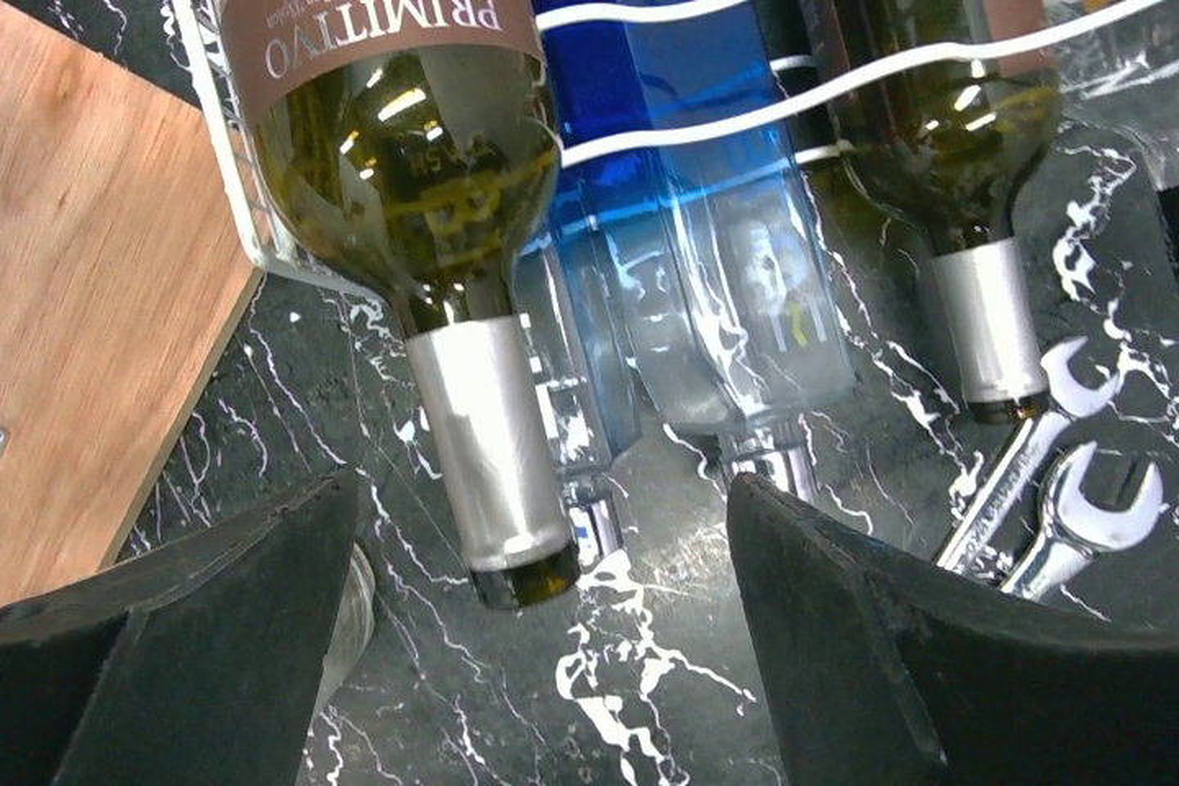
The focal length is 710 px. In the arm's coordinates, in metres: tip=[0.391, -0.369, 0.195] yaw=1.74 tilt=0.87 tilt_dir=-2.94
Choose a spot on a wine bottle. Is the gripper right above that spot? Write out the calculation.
Wine bottle: pixel (392, 90)
Going straight down, the gripper lands at: (542, 474)
Offset right in the picture ≈ -0.029 m
Offset up in the picture ≈ 0.079 m
Picture right, in the arm's axes = (cos(yaw), sin(yaw)) = (cos(1.74), sin(1.74)) = (-0.168, 0.986)
Picture up, in the arm's axes = (-sin(yaw), cos(yaw)) = (-0.986, -0.168)
Move = offset right × picture right + offset up × picture up = -0.029 × (-0.168, 0.986) + 0.079 × (-0.986, -0.168) = (-0.073, -0.042) m
Target = tip + move = (0.391, -0.369) + (-0.073, -0.042) = (0.318, -0.411) m
Distance to move = √((-0.073)² + (-0.042)²) = 0.084 m
Lined up (within 0.02 m)? 0.084 ≥ 0.02, so no
